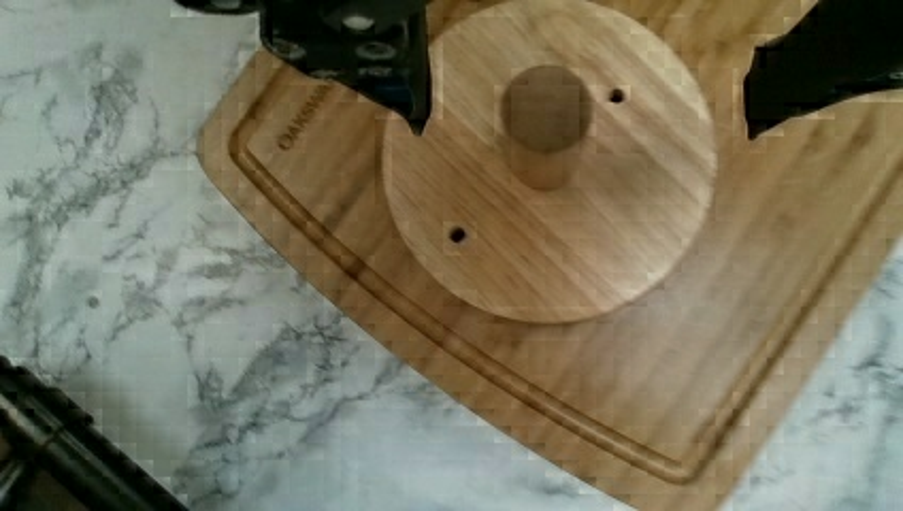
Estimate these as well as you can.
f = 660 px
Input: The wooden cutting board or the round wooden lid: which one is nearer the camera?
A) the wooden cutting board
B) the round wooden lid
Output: B) the round wooden lid
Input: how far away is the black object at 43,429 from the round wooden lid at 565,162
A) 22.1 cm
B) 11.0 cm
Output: A) 22.1 cm
